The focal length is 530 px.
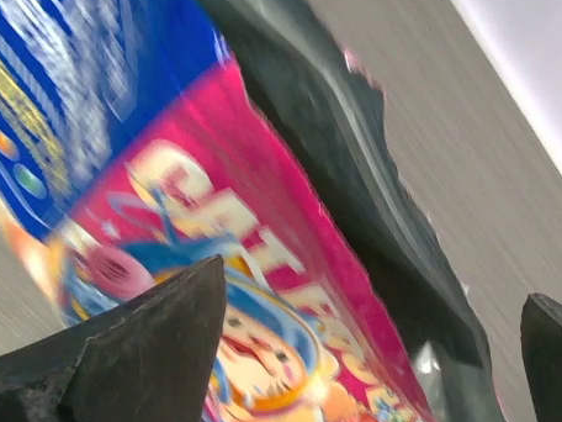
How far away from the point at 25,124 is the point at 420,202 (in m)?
0.384

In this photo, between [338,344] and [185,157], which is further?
[338,344]

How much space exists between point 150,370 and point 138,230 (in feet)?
0.321

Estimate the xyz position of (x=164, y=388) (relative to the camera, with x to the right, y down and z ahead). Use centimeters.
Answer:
(-2.5, 3.9, 12.2)

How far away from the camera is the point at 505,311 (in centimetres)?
55.7

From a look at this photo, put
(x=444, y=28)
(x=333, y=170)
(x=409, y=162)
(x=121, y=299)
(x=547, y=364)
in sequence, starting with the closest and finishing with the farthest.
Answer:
(x=547, y=364) < (x=333, y=170) < (x=121, y=299) < (x=409, y=162) < (x=444, y=28)

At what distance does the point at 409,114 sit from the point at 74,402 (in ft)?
1.682

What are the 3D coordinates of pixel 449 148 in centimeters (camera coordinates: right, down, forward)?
(18.4, -6.9, 56.5)

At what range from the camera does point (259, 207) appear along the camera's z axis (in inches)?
6.50

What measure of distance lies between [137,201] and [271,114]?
6.5cm

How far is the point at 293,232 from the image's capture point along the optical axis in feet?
0.537

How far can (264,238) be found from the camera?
6.91 inches

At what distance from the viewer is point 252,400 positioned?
0.243 metres

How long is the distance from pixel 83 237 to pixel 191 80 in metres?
0.111

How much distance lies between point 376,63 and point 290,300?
0.410 meters

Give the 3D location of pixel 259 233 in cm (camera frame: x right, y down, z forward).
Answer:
(-0.6, 0.7, 17.4)

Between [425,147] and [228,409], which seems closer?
[228,409]

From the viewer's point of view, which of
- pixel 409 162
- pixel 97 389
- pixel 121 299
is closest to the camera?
pixel 97 389

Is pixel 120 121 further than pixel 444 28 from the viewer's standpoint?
No

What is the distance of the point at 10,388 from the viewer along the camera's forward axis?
7.9 centimetres

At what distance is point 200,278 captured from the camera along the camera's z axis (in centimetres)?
14.7

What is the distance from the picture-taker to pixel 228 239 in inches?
7.30

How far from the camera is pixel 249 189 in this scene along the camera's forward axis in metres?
0.162
